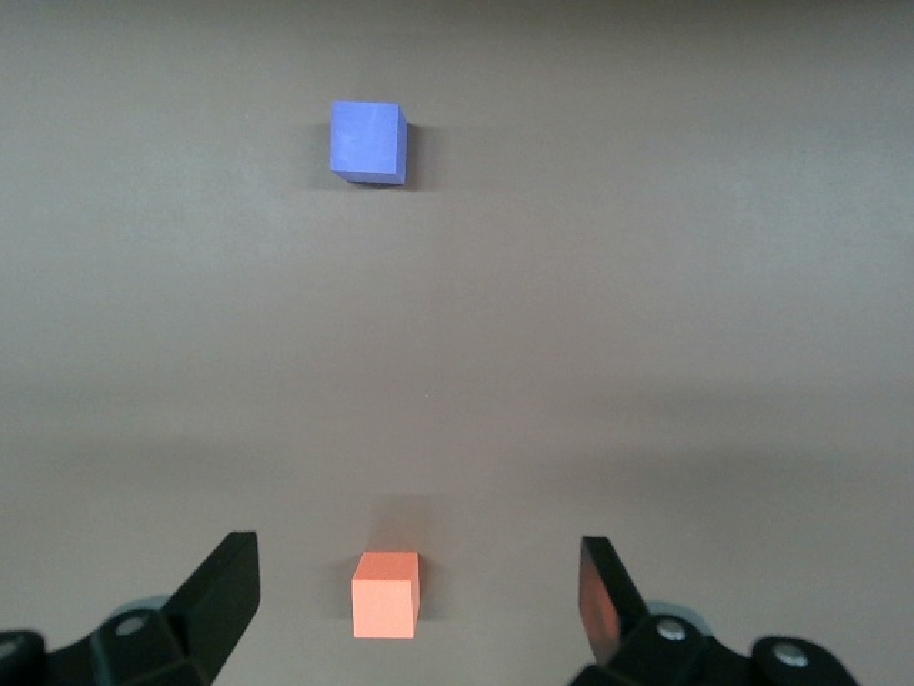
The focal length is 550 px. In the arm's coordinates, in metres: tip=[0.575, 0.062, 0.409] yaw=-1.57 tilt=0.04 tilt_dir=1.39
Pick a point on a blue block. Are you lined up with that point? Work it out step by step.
Blue block: at (366, 129)
Where the gripper would land: (461, 360)
Offset right in the picture ≈ -0.081 m
Offset up in the picture ≈ 0.214 m
Picture right, in the arm's axes = (cos(yaw), sin(yaw)) = (cos(-1.57), sin(-1.57)) = (0.001, -1.000)
Picture up, in the arm's axes = (-sin(yaw), cos(yaw)) = (1.000, 0.001)
Move = offset right × picture right + offset up × picture up = -0.081 × (0.001, -1.000) + 0.214 × (1.000, 0.001) = (0.214, 0.081) m
Target = tip + move = (0.575, 0.062) + (0.214, 0.081) = (0.789, 0.143) m
Length of the move = √(0.214² + 0.081²) = 0.229 m
Lined up (within 0.02 m)? 0.229 ≥ 0.02, so no
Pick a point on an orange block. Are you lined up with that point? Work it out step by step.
Orange block: at (386, 579)
Where the gripper would land: (461, 360)
Offset right in the picture ≈ -0.076 m
Offset up in the picture ≈ -0.214 m
Picture right, in the arm's axes = (cos(yaw), sin(yaw)) = (cos(-1.57), sin(-1.57)) = (0.001, -1.000)
Picture up, in the arm's axes = (-sin(yaw), cos(yaw)) = (1.000, 0.001)
Move = offset right × picture right + offset up × picture up = -0.076 × (0.001, -1.000) + (-0.214) × (1.000, 0.001) = (-0.214, 0.076) m
Target = tip + move = (0.575, 0.062) + (-0.214, 0.076) = (0.361, 0.138) m
Length of the move = √((-0.214)² + 0.076²) = 0.227 m
Lined up (within 0.02 m)? 0.227 ≥ 0.02, so no
